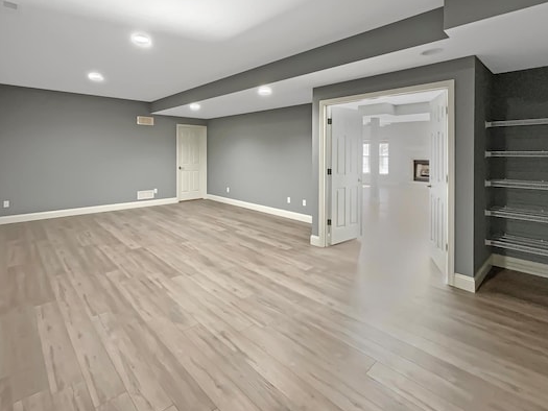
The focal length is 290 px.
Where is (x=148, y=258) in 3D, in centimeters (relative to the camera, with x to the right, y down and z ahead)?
(-164, 68, 382)

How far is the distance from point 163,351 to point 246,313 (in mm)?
741

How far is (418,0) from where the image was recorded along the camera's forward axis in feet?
7.56

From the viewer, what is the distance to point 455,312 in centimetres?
267

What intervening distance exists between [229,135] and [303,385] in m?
6.77

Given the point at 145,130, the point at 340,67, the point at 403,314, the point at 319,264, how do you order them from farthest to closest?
the point at 145,130 > the point at 319,264 > the point at 340,67 > the point at 403,314

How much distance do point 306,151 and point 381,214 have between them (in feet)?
8.03

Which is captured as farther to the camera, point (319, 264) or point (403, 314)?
point (319, 264)

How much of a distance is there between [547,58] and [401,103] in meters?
5.04

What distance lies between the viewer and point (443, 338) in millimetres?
2294

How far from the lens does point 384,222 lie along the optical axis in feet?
20.1

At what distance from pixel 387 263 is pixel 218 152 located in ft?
18.6

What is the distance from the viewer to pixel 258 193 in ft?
23.3

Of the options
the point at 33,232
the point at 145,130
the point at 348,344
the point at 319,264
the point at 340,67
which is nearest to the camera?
the point at 348,344

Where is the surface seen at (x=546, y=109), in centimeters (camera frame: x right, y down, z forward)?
(298, -107, 326)

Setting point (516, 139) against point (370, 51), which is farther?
point (516, 139)

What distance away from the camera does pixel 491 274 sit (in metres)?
3.47

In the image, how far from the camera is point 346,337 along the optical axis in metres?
2.28

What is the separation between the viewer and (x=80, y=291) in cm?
288

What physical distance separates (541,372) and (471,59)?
2.63 meters

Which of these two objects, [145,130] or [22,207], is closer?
[22,207]

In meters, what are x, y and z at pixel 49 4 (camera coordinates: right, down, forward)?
(-1.92, -1.72, 2.35)

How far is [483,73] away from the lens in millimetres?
3108
